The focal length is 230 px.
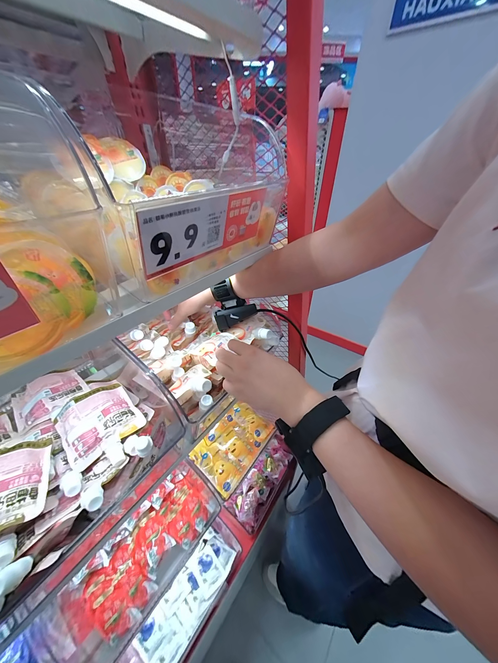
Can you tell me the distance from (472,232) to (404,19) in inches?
56.21

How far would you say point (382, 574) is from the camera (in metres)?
0.240

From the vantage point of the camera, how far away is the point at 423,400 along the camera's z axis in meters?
0.170

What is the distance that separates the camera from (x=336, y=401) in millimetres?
235

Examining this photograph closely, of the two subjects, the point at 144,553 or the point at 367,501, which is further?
the point at 144,553

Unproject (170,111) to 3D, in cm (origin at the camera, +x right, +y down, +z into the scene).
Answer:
(-15.0, -41.9, 43.0)

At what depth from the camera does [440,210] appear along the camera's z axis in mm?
220

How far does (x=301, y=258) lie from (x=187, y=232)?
159 millimetres

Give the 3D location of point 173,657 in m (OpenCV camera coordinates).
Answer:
(-0.146, 0.633, 0.437)

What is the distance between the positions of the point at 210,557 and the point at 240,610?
0.470m

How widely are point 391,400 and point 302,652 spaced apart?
3.581ft

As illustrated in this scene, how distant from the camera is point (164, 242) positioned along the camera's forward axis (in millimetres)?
195

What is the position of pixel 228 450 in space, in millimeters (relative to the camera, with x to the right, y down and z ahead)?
(-53, 306, 577)

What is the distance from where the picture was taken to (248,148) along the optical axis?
0.369 metres

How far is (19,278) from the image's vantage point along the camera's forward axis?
0.451ft

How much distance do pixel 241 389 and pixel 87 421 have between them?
0.717 feet

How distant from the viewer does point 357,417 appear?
28.1 centimetres

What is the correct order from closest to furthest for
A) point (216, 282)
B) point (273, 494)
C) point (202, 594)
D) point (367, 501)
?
point (367, 501), point (216, 282), point (202, 594), point (273, 494)

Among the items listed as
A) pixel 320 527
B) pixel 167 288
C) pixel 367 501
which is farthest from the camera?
pixel 320 527

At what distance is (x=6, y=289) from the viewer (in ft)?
0.421

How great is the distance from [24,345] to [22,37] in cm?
58.8

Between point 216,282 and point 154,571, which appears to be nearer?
point 216,282
